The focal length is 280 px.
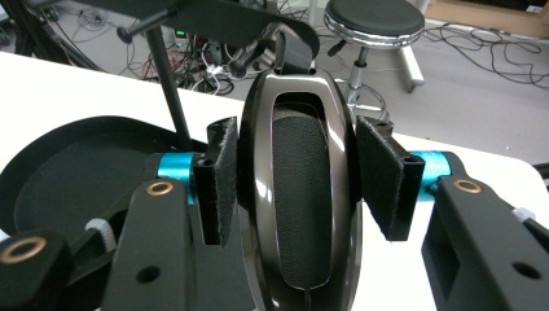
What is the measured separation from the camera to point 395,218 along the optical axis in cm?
8.2

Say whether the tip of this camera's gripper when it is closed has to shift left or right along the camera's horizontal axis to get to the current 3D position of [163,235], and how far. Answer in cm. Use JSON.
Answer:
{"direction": "left", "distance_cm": 3.1}

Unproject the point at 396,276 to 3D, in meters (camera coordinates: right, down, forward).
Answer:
(0.110, 0.109, 0.251)

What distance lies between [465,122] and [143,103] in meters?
1.472

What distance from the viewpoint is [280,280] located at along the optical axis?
9.1 cm

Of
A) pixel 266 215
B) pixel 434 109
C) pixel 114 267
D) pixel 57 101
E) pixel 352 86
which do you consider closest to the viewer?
pixel 114 267

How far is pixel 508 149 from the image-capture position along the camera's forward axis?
49.27 inches

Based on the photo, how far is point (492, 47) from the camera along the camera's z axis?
1.849 m

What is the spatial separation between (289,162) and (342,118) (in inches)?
1.02

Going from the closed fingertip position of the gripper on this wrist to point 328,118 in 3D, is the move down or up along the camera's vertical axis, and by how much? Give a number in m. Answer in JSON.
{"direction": "up", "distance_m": 0.020}

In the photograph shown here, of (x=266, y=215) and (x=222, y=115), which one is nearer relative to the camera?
(x=266, y=215)

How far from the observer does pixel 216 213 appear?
79 millimetres

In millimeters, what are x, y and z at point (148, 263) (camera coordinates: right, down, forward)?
(-23, 20, 51)

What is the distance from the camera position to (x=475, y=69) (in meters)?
1.662

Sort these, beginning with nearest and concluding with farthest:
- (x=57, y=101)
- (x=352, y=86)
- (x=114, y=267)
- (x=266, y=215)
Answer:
(x=114, y=267) < (x=266, y=215) < (x=57, y=101) < (x=352, y=86)

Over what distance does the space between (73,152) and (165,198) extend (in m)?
0.322

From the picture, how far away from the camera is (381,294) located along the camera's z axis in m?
0.241

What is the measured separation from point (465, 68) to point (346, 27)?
1.241m

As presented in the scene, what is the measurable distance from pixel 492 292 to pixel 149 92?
434 millimetres

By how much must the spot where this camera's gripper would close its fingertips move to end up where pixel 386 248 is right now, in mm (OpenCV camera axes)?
(99, 82, 156)

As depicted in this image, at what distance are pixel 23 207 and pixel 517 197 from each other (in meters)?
0.541

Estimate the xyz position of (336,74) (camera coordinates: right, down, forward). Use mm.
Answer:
(343, -447, 1558)

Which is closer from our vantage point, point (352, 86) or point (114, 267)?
point (114, 267)

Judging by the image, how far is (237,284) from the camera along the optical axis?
0.239 m

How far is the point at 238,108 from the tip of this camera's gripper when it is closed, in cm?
30.9

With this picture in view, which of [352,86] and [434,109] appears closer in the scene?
[352,86]

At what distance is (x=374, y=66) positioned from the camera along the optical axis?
5.354 ft
